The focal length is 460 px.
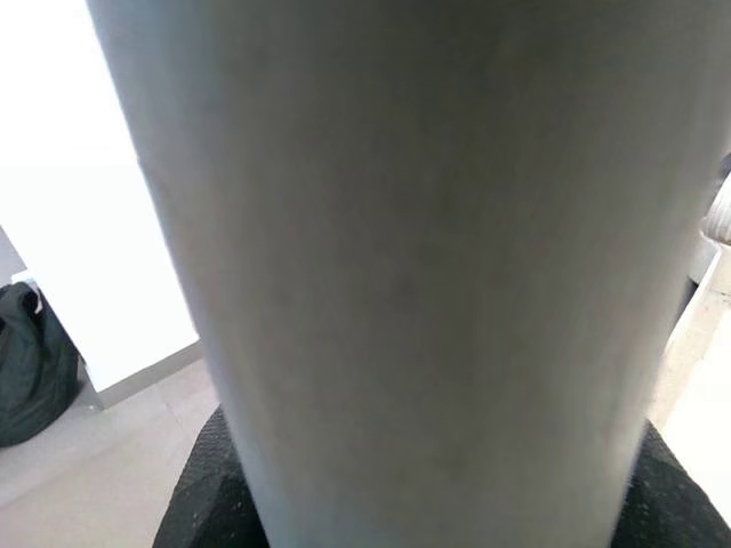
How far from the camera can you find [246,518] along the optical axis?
66mm

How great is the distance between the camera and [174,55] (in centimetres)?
4.4

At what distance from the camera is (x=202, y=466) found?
0.069 meters

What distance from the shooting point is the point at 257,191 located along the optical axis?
4.7cm

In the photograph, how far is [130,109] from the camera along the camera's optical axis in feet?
0.168

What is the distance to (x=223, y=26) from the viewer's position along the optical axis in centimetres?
4.1

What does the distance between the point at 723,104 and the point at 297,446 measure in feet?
0.199

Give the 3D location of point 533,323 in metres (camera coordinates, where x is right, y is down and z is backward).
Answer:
(0.017, 0.006, -0.048)

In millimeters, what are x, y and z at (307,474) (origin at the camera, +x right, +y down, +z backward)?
(-8, 28, -63)

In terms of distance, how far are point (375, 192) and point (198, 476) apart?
0.051m

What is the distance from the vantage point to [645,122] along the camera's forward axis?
1.64 inches

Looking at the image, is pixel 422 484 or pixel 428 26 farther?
pixel 422 484

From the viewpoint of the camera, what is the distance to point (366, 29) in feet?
0.128

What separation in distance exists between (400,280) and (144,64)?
0.033 meters

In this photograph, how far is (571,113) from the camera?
40mm

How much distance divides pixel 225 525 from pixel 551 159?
0.061 m

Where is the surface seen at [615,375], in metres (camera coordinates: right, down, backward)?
(0.029, 0.012, -0.053)

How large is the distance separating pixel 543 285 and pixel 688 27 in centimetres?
2.5
